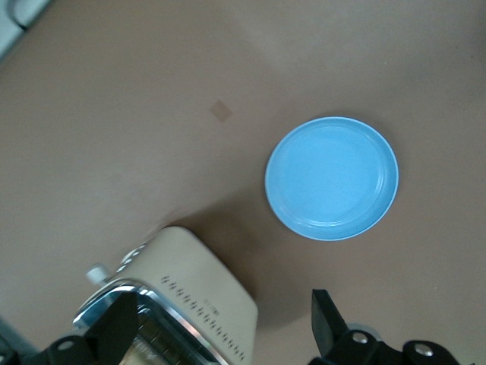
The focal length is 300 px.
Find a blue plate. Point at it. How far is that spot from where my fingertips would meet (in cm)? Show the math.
Where the fingertips would meet: at (227, 297), depth ≈ 16.4 cm
Blue plate: at (331, 178), depth ≈ 46.6 cm
Forward = object depth − fingertip depth = 46.6 − 16.4 = 30.2 cm
Right of the fingertips ≈ 14.6 cm
Down from the fingertips ≈ -7.4 cm
Distance = √(forward² + right² + down²) = √(30.2² + 14.6² + (-7.4)²) = 34.4 cm
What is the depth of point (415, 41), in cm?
40.4
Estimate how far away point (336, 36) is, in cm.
41.4
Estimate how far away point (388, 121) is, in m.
0.438
